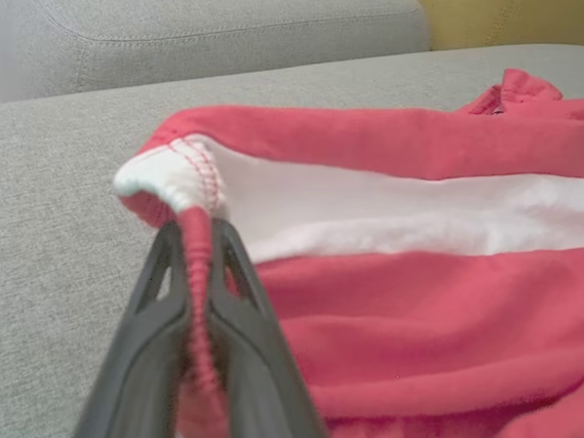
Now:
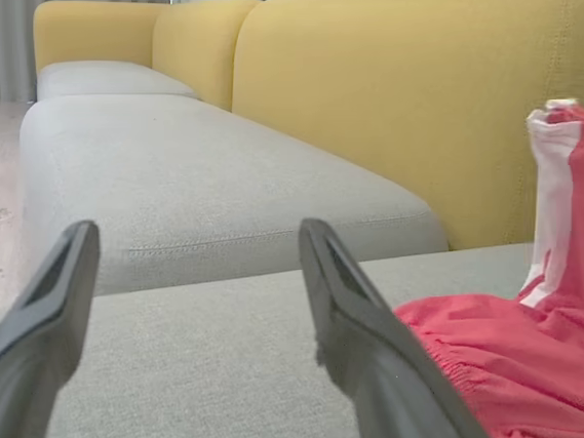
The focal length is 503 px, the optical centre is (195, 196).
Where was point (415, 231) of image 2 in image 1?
[404, 28]
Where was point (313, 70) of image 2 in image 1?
out of view
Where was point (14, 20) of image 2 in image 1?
out of view
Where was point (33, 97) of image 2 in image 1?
out of view
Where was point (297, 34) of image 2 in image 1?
out of view
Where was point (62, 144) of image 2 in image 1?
out of view
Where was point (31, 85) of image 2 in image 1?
out of view
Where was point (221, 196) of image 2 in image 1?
out of view
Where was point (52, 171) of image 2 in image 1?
out of view
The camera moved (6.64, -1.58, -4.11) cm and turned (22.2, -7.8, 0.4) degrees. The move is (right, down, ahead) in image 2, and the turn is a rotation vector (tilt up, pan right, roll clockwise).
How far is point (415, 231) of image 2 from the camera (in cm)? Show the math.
Same point in image 1: (404, 28)
Lens distortion: small
With the camera's turn undone = (404, 28) rotated by (-22.2, 7.8, -0.4) degrees = (476, 223)
Disparity in x = 476 - 415 = 61 px
Pixels from centre = 476 - 195 = 281 px
Depth = (focal length * move right - pixels from centre * move ahead) / disparity = (503 * 6.64 - 281 * (-4.11)) / 61 = (3339.92 - (-1154.91)) / 61 = 4494.83 / 61 = 73.7 cm
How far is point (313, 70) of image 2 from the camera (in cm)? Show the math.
Same point in image 1: out of view, so can't triangulate
Depth by eye ~ 118.5 cm
